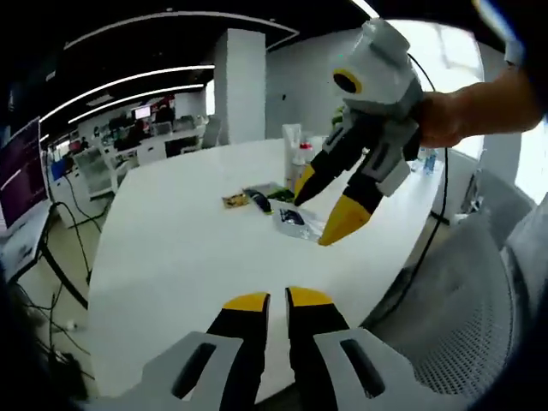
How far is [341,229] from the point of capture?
13.4 centimetres

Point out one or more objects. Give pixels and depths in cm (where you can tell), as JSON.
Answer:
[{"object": "white tube", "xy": [292, 144], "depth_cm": 45.4}, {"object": "dark green packet", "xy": [261, 199], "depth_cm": 45.9}, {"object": "small gold packet", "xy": [234, 201], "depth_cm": 45.8}, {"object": "dark label", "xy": [295, 219]}]

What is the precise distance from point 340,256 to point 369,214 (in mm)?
192

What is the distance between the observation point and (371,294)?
0.720 feet

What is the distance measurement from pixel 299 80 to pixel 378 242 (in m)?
3.359

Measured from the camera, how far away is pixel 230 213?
16.17 inches

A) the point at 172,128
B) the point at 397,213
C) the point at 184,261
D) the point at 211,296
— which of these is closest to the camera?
the point at 211,296

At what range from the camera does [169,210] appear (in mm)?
419

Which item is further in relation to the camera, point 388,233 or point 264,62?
point 264,62

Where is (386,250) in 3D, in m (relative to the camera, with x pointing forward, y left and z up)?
(0.299, -0.212, -0.087)

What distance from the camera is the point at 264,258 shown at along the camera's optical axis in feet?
0.963

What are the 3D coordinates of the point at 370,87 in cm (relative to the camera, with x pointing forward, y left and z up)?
(9.8, -6.7, 8.5)

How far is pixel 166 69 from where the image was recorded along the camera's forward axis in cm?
303.8

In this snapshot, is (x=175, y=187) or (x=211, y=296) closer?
(x=211, y=296)

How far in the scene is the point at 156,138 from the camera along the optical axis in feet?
7.610

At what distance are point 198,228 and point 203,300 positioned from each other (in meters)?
0.181

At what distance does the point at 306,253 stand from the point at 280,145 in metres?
0.904

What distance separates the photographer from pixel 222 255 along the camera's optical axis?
0.294 meters
